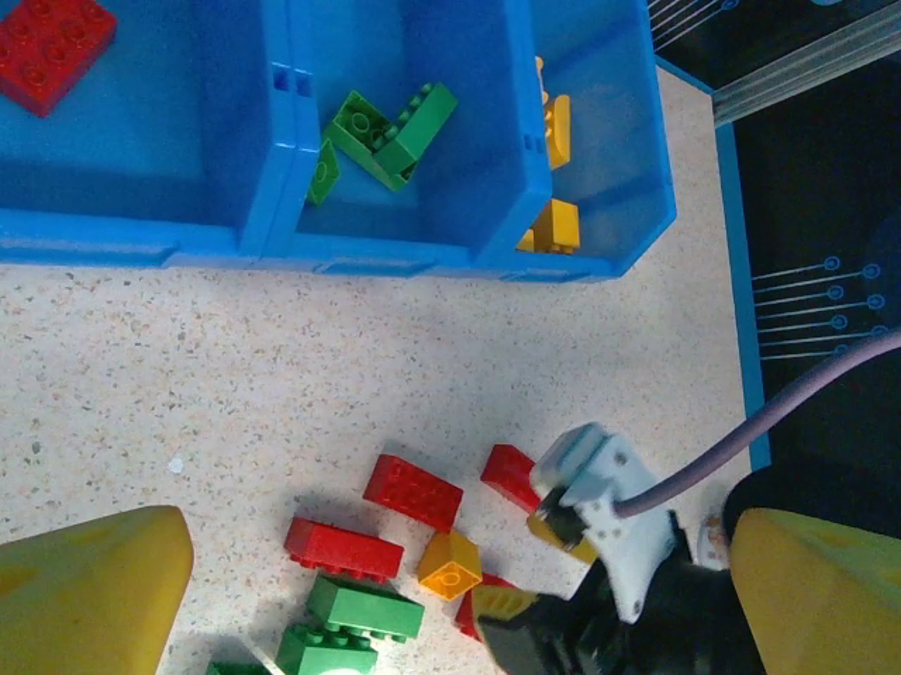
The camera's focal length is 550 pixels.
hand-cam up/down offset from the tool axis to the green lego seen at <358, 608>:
21.1 cm down.
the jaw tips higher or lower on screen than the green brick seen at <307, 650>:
Higher.
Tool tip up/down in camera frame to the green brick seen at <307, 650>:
Down.
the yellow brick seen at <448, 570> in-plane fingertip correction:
0.6 cm to the left, 23.3 cm down.
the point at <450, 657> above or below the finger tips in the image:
Below.
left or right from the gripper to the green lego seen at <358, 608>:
Left.
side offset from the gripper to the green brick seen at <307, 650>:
8.1 cm to the left.
